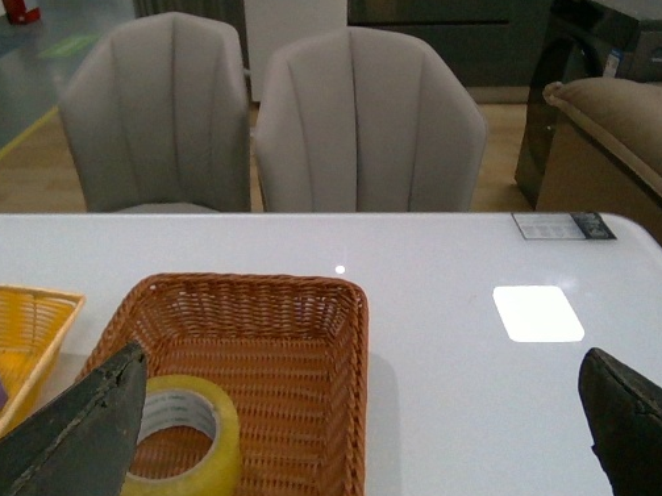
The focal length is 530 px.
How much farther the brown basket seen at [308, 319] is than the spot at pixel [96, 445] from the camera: 46.5 centimetres.
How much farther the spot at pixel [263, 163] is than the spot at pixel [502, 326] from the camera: 35.6 centimetres.
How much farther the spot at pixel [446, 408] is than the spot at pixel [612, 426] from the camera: 41.5 centimetres.
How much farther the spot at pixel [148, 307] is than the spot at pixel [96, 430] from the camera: 45.4 centimetres.
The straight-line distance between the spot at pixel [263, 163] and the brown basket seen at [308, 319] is 49.0 centimetres.
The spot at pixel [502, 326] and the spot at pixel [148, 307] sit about 39.5 centimetres from each other.
